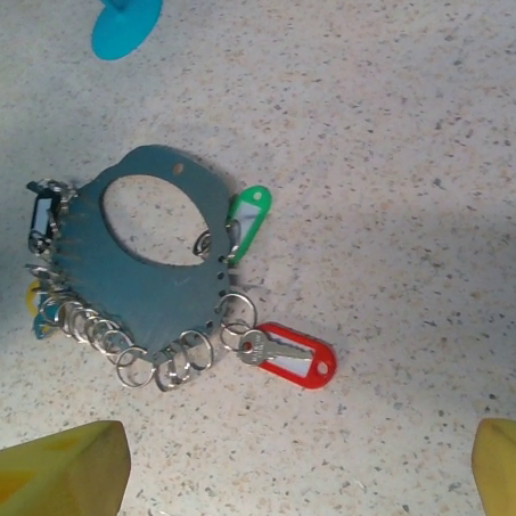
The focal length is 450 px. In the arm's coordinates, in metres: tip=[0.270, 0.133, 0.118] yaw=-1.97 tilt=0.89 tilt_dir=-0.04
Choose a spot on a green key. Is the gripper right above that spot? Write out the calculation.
Green key: at (250, 219)
Spot straight below the gripper: (403, 442)
Offset right in the picture ≈ -0.073 m
Offset up in the picture ≈ 0.117 m
Picture right, in the arm's axes = (cos(yaw), sin(yaw)) = (cos(-1.97), sin(-1.97)) = (-0.389, -0.921)
Picture up, in the arm's axes = (-sin(yaw), cos(yaw)) = (0.921, -0.389)
Move = offset right × picture right + offset up × picture up = -0.073 × (-0.389, -0.921) + 0.117 × (0.921, -0.389) = (0.136, 0.022) m
Goal = tip + move = (0.270, 0.133) + (0.136, 0.022) = (0.406, 0.155) m
Distance to move = √(0.136² + 0.022²) = 0.138 m
Lined up (within 0.02 m)? 0.138 ≥ 0.02, so no
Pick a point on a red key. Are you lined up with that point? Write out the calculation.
Red key: at (289, 354)
Spot straight below the gripper: (403, 442)
Offset right in the picture ≈ -0.051 m
Offset up in the picture ≈ 0.040 m
Picture right, in the arm's axes = (cos(yaw), sin(yaw)) = (cos(-1.97), sin(-1.97)) = (-0.389, -0.921)
Picture up, in the arm's axes = (-sin(yaw), cos(yaw)) = (0.921, -0.389)
Move = offset right × picture right + offset up × picture up = -0.051 × (-0.389, -0.921) + 0.040 × (0.921, -0.389) = (0.057, 0.031) m
Goal = tip + move = (0.270, 0.133) + (0.057, 0.031) = (0.327, 0.164) m
Distance to move = √(0.057² + 0.031²) = 0.065 m
Lined up (within 0.02 m)? 0.065 ≥ 0.02, so no
